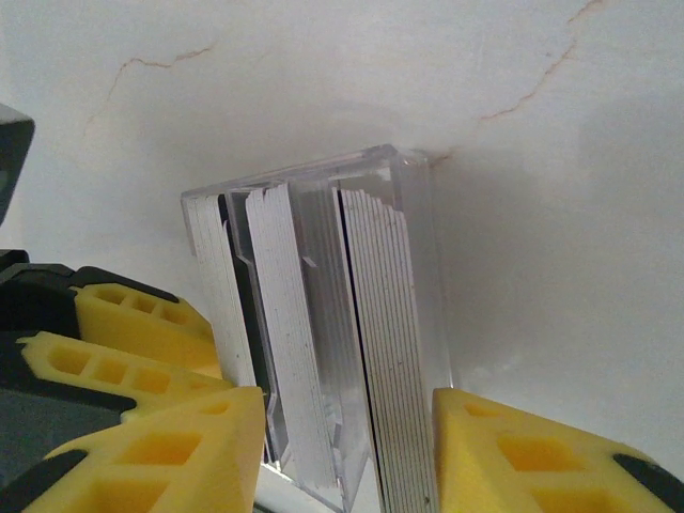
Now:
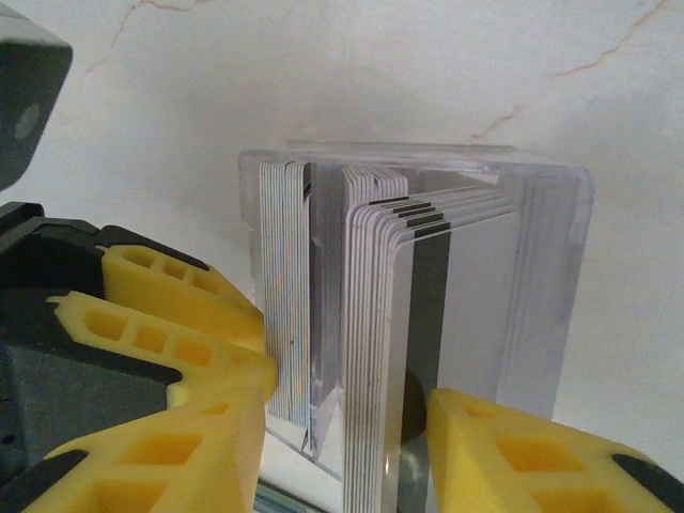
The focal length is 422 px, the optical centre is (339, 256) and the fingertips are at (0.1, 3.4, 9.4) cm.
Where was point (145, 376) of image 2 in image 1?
[101, 406]
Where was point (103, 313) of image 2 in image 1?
[67, 350]
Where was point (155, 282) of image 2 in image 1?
[123, 318]
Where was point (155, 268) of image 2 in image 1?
[125, 304]
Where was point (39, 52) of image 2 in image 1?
[3, 128]
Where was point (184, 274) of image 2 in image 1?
[153, 307]
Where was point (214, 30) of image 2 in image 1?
[193, 82]
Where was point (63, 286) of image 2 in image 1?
[34, 327]
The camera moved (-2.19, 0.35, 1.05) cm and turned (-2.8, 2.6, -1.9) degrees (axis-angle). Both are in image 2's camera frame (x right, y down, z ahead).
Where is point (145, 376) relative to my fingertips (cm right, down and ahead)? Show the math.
Match in image 1: (101, 406)
Lens distortion: small
With the camera's turn undone = (101, 406) rotated by (2.8, -2.6, 1.9) degrees = (74, 379)
Shift in x = 74 - 145 = -71 px
Pixels from centre = 74 - 339 = -265 px
Depth = (focal length × move right - pixels from centre × move ahead) / shift = (422 × (-2.19) - (-265) × 1.05) / (-71) = (-924.18 - (-278.25)) / (-71) = -645.93 / (-71) = 9.1 cm
Right of the camera = (x - centre x) × depth / focal length = (145 - 339) × 9.1 / 422 = -4.2 cm
Down from the camera = (y - centre y) × depth / focal length = (376 - 256) × 9.1 / 422 = 2.6 cm
From the fingertips = (right, down, depth) - fingertips = (-4.2, 2.6, 9.1) - (0.1, 3.4, 9.4) = (-4.3, -0.8, -0.3) cm
Between the fingers? maybe
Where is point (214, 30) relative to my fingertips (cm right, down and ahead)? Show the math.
Match in image 1: (193, 82)
Lens distortion: small
With the camera's turn undone = (193, 82) rotated by (2.8, -2.6, 1.9) degrees = (174, 49)
Shift in x = 174 - 214 = -40 px
Pixels from centre = 174 - 339 = -165 px
Depth = (focal length × move right - pixels from centre × move ahead) / shift = (422 × (-2.19) - (-165) × 1.05) / (-40) = (-924.18 - (-173.25)) / (-40) = -750.93 / (-40) = 18.8 cm
Right of the camera ≈ -5.7 cm
Down from the camera ≈ -10.2 cm
From the fingertips = (right, down, depth) - fingertips = (-5.7, -10.2, 18.8) - (0.1, 3.4, 9.4) = (-5.8, -13.6, 9.4) cm
Between the fingers? no
